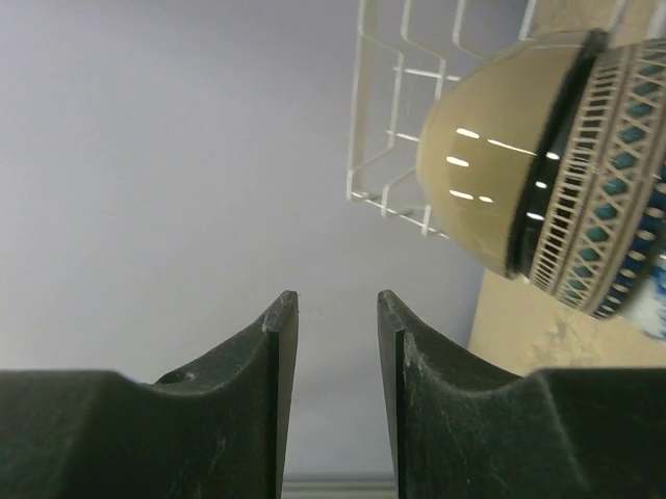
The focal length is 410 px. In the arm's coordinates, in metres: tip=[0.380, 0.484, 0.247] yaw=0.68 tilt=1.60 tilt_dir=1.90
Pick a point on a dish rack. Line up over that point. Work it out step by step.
Dish rack: at (382, 181)
Going straight down, the gripper lands at: (593, 316)
Offset right in the picture: about -0.103 m
Offset up in the picture: about 0.404 m
Picture right, in the arm's axes = (cos(yaw), sin(yaw)) = (cos(0.68), sin(0.68)) = (0.778, 0.629)
Picture up, in the arm's axes = (-sin(yaw), cos(yaw)) = (-0.629, 0.778)
Move = offset right * picture right + offset up * picture up = -0.103 * (0.778, 0.629) + 0.404 * (-0.629, 0.778) = (-0.334, 0.250) m
Target = tip + move = (0.380, 0.484) + (-0.334, 0.250) = (0.046, 0.734) m
Length of the move = sqrt((-0.334)^2 + 0.250^2) = 0.417 m
Lined up already (within 0.02 m)? 0.417 >= 0.02, so no
